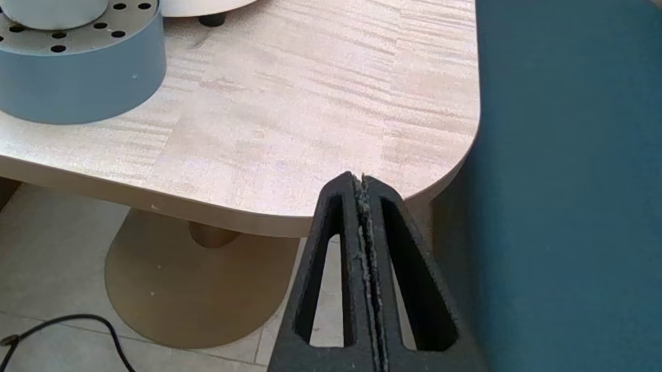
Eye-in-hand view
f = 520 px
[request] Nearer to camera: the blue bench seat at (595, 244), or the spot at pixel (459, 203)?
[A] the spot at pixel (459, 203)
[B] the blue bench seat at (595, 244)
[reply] B
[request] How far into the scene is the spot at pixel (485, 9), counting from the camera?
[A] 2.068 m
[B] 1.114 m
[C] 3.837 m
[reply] B
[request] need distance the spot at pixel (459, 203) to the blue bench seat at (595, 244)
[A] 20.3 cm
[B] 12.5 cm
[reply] A
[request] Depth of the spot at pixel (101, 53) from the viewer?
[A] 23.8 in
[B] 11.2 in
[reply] B
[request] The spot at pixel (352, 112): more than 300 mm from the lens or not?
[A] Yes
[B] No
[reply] A
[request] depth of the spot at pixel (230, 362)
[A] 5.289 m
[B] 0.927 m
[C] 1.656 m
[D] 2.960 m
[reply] B
